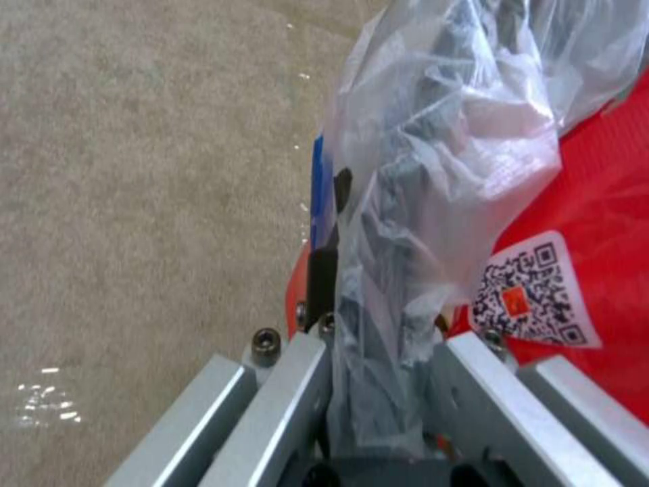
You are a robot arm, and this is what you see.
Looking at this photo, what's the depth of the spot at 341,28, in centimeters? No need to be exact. 72 cm.
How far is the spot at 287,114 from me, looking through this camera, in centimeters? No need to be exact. 57 cm.
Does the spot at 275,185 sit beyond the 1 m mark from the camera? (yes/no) No.
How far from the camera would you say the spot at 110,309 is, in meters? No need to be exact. 0.36 m.
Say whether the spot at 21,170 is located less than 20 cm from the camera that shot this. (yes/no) No.
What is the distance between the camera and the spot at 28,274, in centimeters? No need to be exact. 35 cm.
